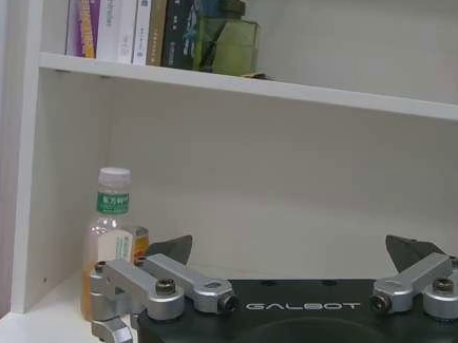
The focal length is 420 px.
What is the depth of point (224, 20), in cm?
61.7
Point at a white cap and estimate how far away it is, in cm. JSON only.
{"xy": [113, 176], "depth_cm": 54.7}
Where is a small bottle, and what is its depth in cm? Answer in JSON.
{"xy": [109, 242], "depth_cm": 54.4}
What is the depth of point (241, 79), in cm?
51.2
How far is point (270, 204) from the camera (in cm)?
77.3
